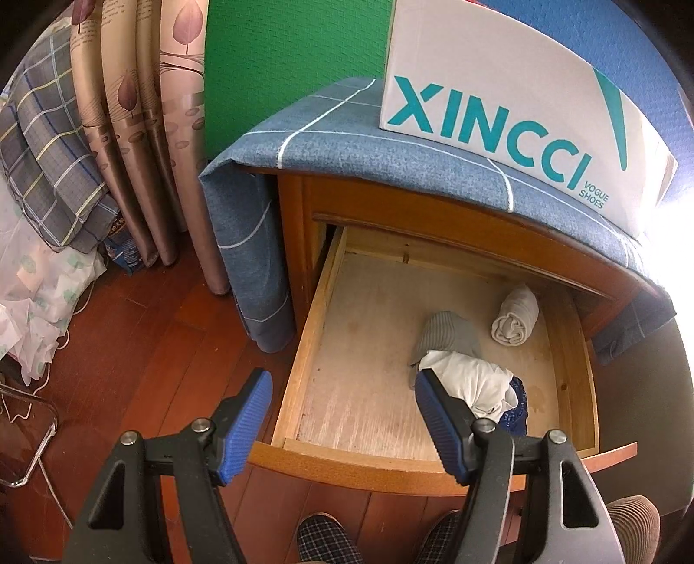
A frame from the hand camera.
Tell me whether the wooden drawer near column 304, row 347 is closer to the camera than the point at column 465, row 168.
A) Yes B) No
B
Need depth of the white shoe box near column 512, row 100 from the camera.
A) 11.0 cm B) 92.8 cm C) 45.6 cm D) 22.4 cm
A
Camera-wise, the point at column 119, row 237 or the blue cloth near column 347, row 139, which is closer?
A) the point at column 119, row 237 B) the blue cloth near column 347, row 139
B
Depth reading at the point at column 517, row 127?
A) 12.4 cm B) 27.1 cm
A
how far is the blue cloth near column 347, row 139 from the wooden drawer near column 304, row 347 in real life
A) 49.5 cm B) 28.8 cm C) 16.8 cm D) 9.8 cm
C
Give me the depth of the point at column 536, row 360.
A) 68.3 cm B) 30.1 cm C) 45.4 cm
B
